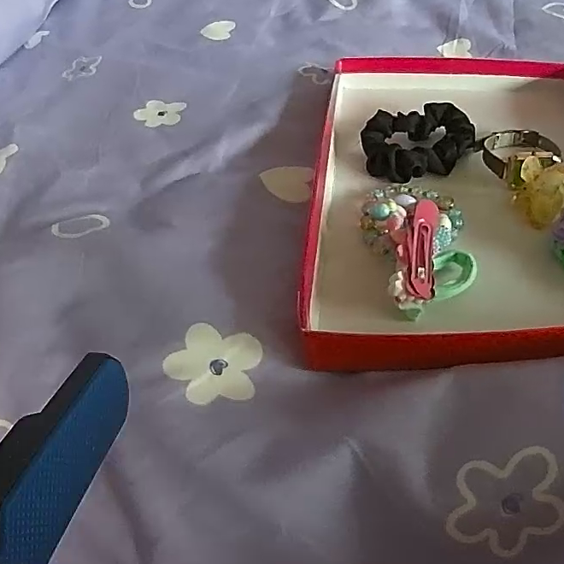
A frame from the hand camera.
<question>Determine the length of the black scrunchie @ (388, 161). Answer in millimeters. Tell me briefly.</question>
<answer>Looks like 78 millimeters.</answer>
